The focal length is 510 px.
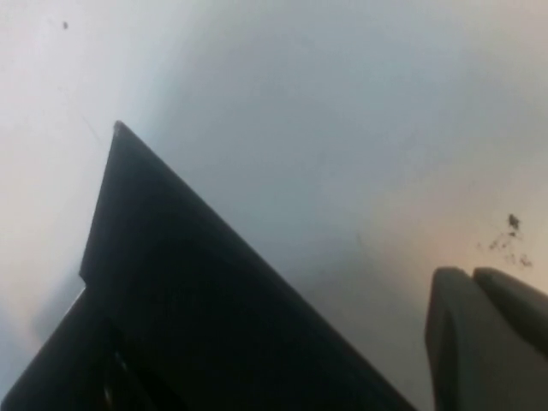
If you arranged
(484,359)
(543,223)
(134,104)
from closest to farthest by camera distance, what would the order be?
(484,359), (543,223), (134,104)

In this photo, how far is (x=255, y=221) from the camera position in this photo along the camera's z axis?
18.9 centimetres

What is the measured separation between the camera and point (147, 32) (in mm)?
208

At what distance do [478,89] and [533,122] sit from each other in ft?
0.062

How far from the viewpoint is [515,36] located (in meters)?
0.157

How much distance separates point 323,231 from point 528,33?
0.287 feet

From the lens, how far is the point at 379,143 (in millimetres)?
172

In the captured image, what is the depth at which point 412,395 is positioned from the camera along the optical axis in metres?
0.169

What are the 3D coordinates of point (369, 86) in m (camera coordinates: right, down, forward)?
(0.034, -0.042, 0.173)

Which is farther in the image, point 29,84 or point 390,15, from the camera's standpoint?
point 29,84

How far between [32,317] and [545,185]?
20.4 cm

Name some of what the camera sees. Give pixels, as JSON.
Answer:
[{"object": "lid", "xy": [198, 325]}]

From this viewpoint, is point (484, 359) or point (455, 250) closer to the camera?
point (484, 359)

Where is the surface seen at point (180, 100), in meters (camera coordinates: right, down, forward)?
(-0.034, -0.043, 0.202)

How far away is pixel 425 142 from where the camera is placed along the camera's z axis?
166mm

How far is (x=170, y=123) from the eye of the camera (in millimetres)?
204

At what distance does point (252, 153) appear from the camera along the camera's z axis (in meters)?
0.189

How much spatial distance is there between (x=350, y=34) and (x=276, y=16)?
29mm
